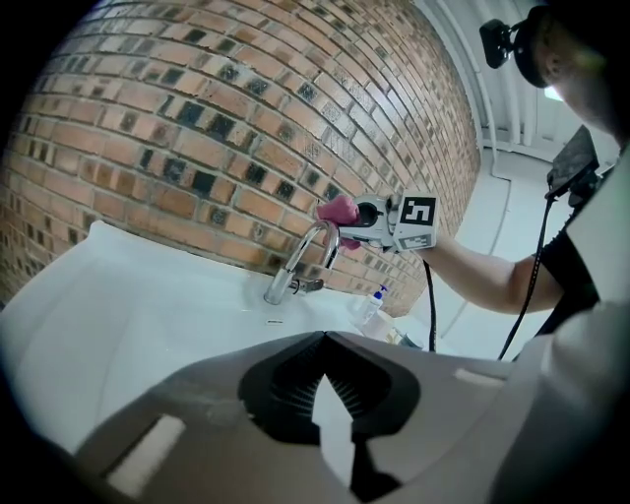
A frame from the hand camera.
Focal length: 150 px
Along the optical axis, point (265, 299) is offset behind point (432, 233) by 0.189 meters.
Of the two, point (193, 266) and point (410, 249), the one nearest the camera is point (410, 249).
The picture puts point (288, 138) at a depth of 0.290 meters.
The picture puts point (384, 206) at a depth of 0.263 meters.
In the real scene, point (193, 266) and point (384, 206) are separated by 0.441 meters, point to point.
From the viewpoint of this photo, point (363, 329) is 0.485 meters away.
